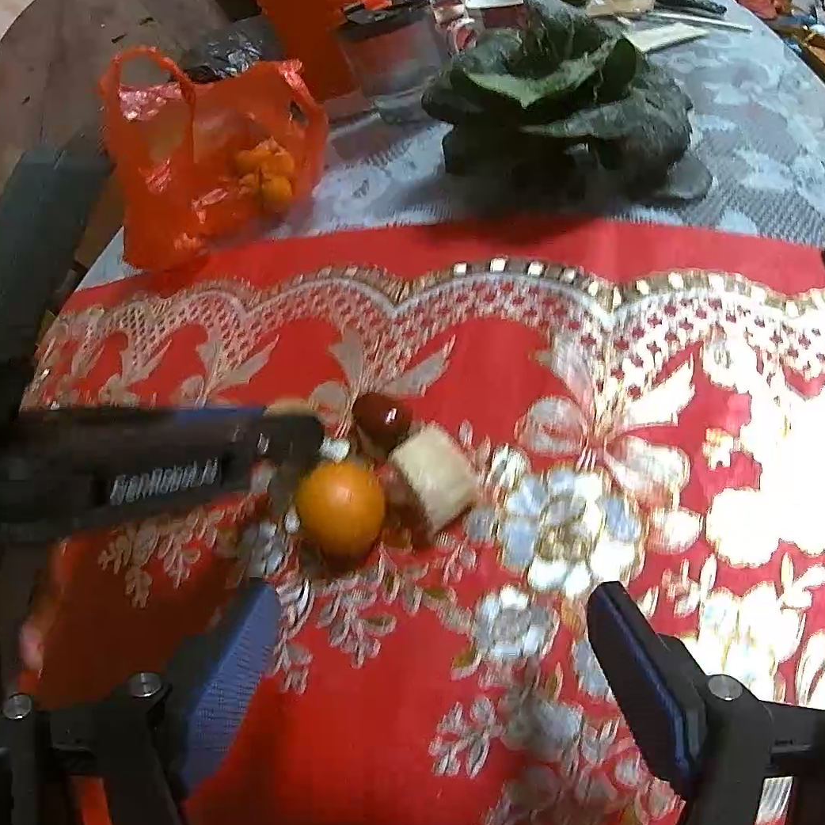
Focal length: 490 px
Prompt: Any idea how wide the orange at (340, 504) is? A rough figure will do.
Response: roughly 3 cm

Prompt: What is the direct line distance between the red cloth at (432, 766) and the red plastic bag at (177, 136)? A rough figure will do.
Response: roughly 37 cm

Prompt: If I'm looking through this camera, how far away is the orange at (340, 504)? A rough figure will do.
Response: roughly 17 cm

